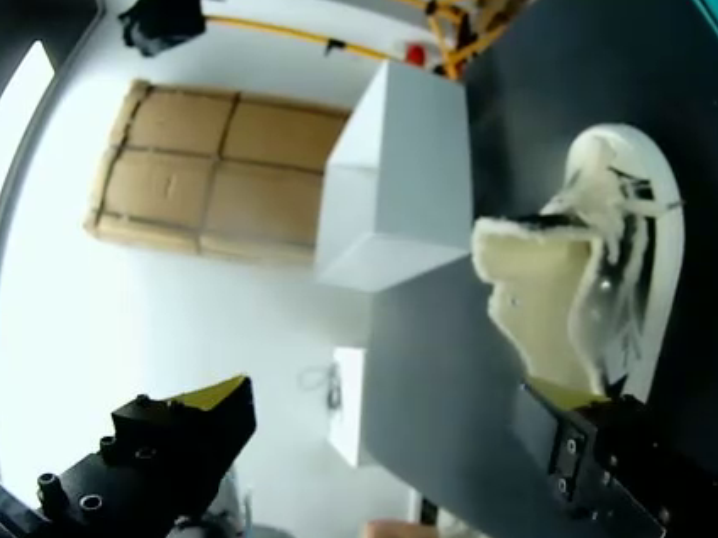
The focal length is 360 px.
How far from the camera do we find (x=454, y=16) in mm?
1709

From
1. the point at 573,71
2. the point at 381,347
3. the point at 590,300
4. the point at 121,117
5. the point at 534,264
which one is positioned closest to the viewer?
the point at 590,300

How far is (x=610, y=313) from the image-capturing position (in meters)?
0.173

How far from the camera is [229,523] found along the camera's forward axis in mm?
274

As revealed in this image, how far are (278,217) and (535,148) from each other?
126.5cm

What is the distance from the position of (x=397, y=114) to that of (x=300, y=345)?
4.109 feet

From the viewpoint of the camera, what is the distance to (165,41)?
1.086m

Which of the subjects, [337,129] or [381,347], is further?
[337,129]

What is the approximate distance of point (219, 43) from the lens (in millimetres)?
1699

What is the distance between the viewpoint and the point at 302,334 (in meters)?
1.556

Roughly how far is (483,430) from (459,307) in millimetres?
169

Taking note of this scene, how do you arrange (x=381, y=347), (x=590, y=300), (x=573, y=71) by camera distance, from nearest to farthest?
1. (x=590, y=300)
2. (x=573, y=71)
3. (x=381, y=347)

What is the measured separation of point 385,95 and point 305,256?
3.532 ft

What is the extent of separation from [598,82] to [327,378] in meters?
1.504

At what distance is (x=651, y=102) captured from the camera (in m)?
0.201

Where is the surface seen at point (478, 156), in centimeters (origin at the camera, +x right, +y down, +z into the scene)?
(16.6, -15.8, 46.6)

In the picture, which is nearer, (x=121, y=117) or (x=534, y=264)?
(x=534, y=264)

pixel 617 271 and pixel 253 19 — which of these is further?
pixel 253 19

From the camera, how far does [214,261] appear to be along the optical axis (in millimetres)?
1505

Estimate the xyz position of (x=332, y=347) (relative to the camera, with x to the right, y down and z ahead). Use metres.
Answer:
(-0.120, 0.351, 1.580)

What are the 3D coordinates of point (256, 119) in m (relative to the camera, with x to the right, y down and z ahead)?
(-0.500, -0.708, 1.565)

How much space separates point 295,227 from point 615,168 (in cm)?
138.4

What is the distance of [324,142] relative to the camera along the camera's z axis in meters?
1.616
